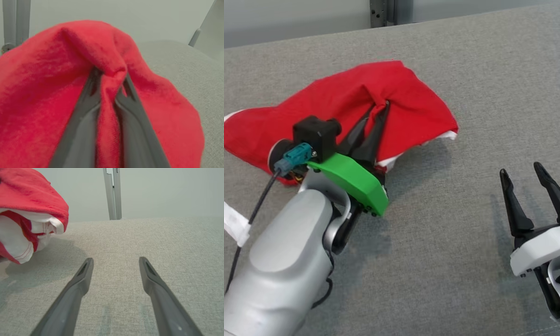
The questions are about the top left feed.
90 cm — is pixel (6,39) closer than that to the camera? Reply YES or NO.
YES

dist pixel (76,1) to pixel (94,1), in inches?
2.6 in

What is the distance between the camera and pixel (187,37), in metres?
1.157 m

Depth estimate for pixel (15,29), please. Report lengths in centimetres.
54.7 cm

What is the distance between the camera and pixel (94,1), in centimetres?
64.2 cm

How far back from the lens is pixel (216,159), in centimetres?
28.0 cm

